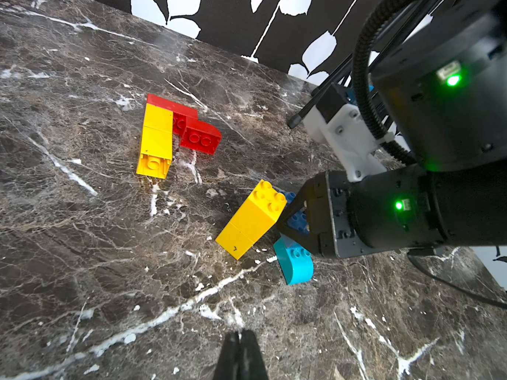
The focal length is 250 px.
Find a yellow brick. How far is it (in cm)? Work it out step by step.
Location: (157, 117)
Endpoints: (145, 114), (172, 122)
Apparent size = √((172 − 145)² + (122 − 114)²) = 28 px
Actual size ≈ 3.1 cm
Depth = focal length × actual size / apparent size = 250 × 3.1 / 28 = 27.7 cm
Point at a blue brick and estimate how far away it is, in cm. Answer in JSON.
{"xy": [294, 257], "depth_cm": 27.6}
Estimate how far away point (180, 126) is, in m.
0.323
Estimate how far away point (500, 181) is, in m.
0.126
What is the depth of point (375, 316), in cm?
31.1
